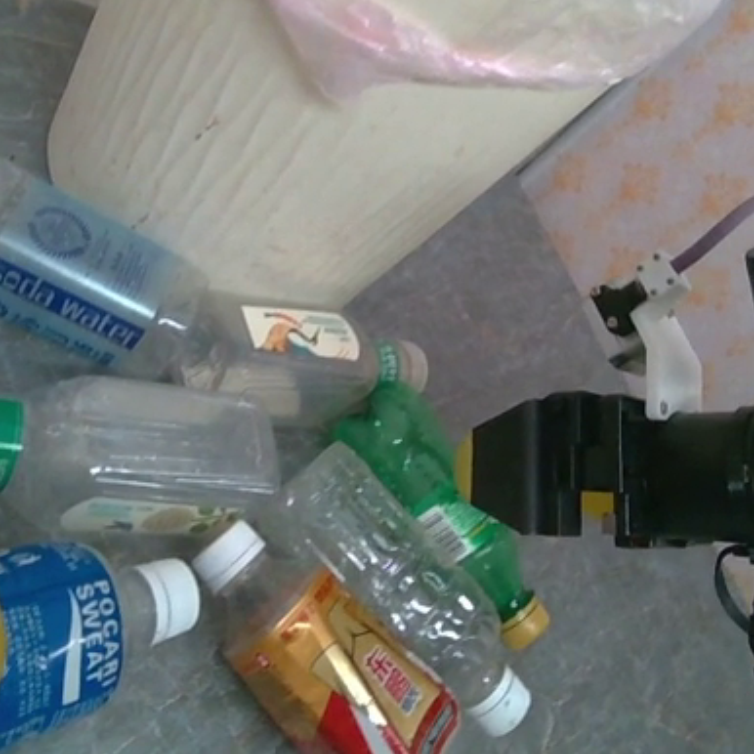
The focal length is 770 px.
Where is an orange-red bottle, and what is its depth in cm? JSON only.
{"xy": [342, 667], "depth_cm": 31.2}
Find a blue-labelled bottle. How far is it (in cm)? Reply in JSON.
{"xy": [69, 637], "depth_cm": 25.0}
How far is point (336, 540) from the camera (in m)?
0.358
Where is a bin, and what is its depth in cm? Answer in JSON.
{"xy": [274, 110], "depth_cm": 33.4}
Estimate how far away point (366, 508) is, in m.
0.367
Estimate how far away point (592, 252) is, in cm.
88.5
